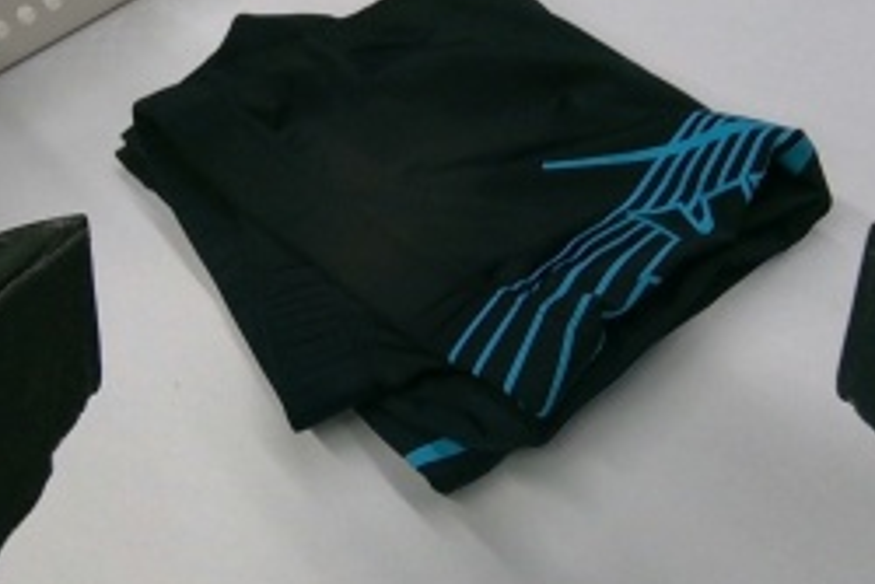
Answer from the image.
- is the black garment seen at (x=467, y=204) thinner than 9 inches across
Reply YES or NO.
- YES.
